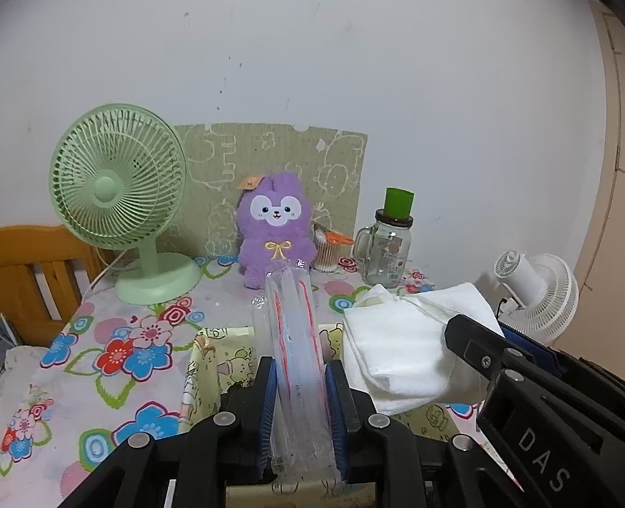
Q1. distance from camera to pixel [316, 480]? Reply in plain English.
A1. The distance from the camera to pixel [316, 480] is 12.2 cm.

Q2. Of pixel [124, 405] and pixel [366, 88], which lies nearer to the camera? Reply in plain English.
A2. Comparing how far pixel [124, 405] and pixel [366, 88] are from the camera, the nearer is pixel [124, 405].

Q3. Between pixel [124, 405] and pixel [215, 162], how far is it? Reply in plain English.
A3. The 3D distance between pixel [215, 162] and pixel [124, 405] comes to 46.3 cm.

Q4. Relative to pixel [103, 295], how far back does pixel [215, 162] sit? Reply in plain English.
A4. The camera's distance to pixel [215, 162] is greater than its distance to pixel [103, 295] by 10.9 cm.

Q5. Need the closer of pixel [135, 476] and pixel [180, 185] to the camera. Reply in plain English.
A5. Of pixel [180, 185] and pixel [135, 476], the one nearer the lens is pixel [135, 476].

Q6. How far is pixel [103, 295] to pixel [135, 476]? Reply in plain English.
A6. The vector from pixel [103, 295] to pixel [135, 476] has a length of 51.3 cm.

